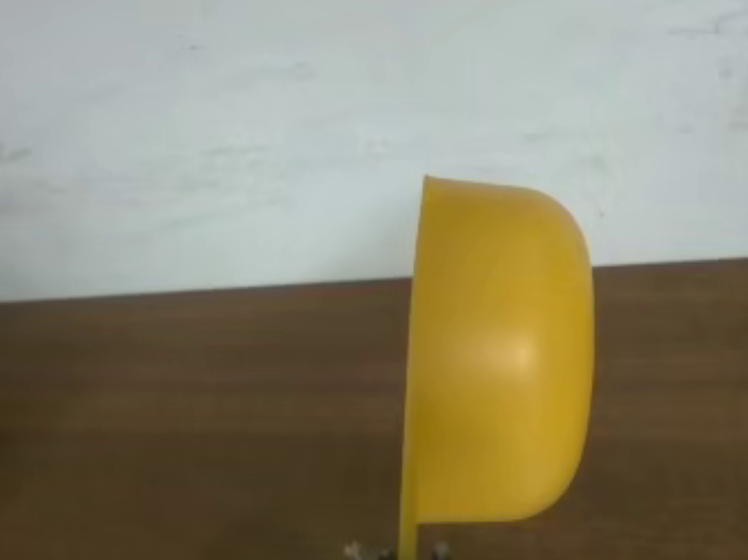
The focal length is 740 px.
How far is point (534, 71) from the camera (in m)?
0.444
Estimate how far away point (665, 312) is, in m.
0.515
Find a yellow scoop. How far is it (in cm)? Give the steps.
Pixel: (502, 303)
Edge pixels: (492, 520), (510, 189)
Span in the image = √((510 − 492)² + (520 − 189)²) = 331 px
Actual span ≈ 5.0 cm
Depth = focal length × actual span / span in the image = 740 × 5.0 / 331 = 11.2 cm
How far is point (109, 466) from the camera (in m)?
0.577
